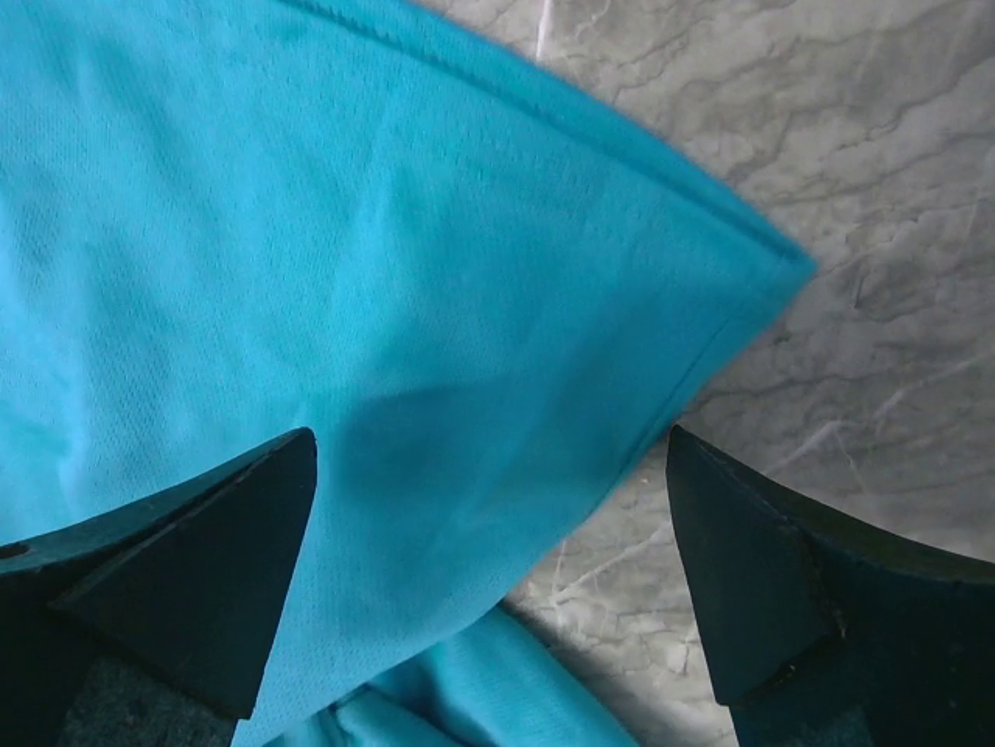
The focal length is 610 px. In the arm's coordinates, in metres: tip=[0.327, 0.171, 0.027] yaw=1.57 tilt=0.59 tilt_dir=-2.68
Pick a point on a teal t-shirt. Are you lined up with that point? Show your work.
Teal t-shirt: pixel (311, 234)
Where the gripper would land: (499, 431)
Error right in the image ≈ -0.052 m
Error up in the image ≈ 0.047 m
Image right, in the arm's axes = (cos(yaw), sin(yaw)) = (cos(1.57), sin(1.57)) = (0.001, 1.000)
Image up, in the arm's axes = (-sin(yaw), cos(yaw)) = (-1.000, 0.001)
Move = error right × image right + error up × image up = -0.052 × (0.001, 1.000) + 0.047 × (-1.000, 0.001) = (-0.047, -0.052) m
New position = tip + move = (0.327, 0.171) + (-0.047, -0.052) = (0.280, 0.119) m
Distance to move = √((-0.047)² + (-0.052)²) = 0.070 m
Lined up (within 0.02 m)? 0.070 ≥ 0.02, so no
